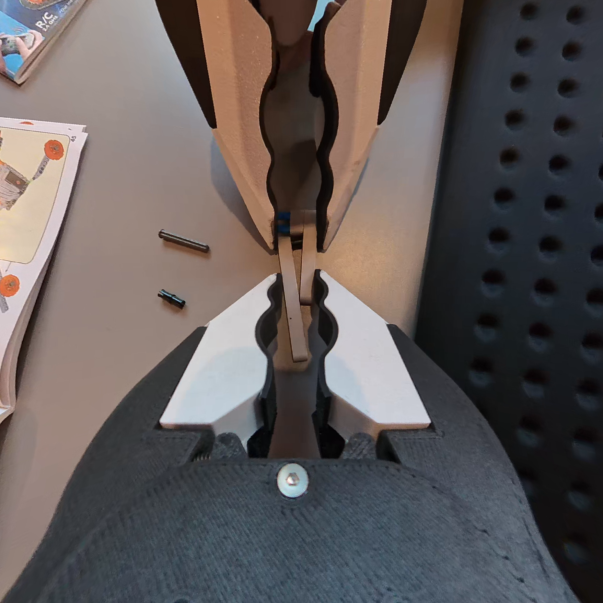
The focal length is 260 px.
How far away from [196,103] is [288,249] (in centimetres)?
12.1

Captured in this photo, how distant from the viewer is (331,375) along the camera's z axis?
76mm

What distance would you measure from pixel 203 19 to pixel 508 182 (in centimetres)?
15.0

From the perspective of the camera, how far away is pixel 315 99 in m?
0.167

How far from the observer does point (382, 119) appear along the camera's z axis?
0.372ft

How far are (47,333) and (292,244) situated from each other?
16.1cm

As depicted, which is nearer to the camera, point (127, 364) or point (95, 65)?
point (127, 364)

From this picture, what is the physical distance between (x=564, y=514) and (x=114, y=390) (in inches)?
9.20

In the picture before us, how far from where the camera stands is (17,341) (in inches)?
6.08

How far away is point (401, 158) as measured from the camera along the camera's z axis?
0.521 feet

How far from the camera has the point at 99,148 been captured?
0.565ft

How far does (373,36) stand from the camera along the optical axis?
0.321ft

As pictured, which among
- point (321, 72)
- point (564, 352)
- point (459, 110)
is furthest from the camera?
point (459, 110)

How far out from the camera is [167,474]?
5.1cm

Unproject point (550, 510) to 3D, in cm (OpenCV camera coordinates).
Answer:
(11.0, 9.2, 11.7)

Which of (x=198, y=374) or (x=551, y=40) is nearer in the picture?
(x=198, y=374)

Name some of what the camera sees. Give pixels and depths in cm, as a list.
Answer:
- short black pin [171, 297]: 15.4 cm
- open instruction booklet [23, 223]: 16.8 cm
- black studded mat [535, 256]: 12.8 cm
- grey table [124, 156]: 17.0 cm
- black axle [184, 240]: 15.7 cm
- blue box [26, 31]: 17.9 cm

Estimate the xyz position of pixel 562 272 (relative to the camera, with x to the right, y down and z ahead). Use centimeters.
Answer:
(12.6, -1.4, 12.6)
